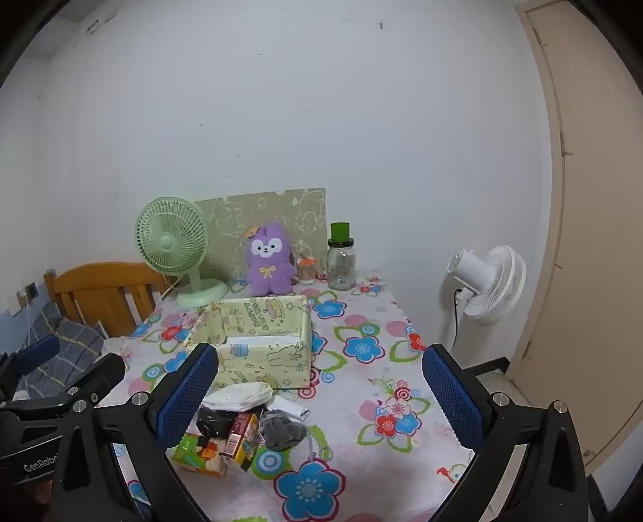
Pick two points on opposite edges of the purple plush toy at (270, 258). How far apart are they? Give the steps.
Physical size: about 12.9 cm
Edge pixels: (246, 260), (289, 257)
Apparent size = sqrt((289 - 246)^2 + (260 - 257)^2) = 43 px
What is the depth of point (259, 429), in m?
0.273
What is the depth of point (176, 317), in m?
0.596
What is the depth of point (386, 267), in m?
0.844
